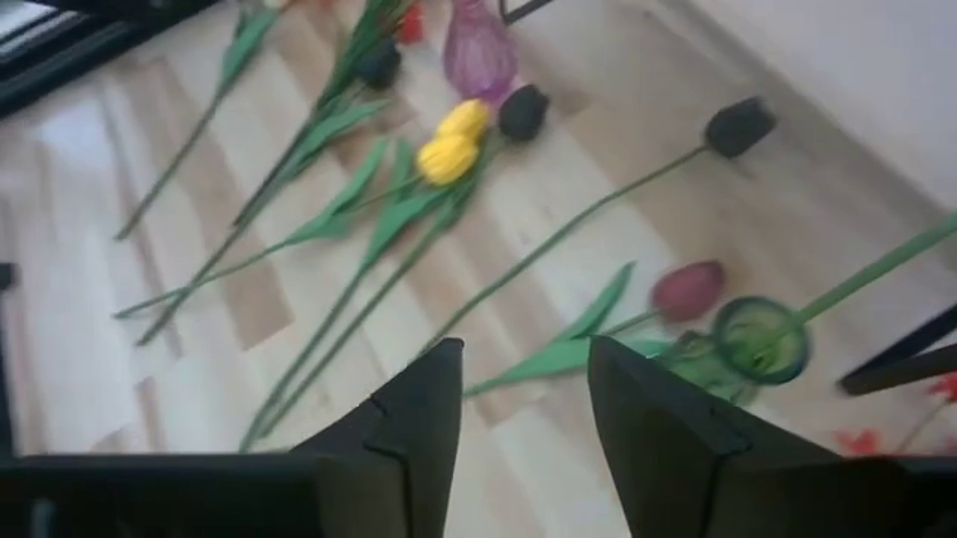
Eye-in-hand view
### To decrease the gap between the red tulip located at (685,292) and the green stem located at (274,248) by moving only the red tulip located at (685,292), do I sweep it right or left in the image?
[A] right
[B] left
B

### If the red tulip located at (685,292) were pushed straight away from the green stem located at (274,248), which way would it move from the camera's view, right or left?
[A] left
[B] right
B

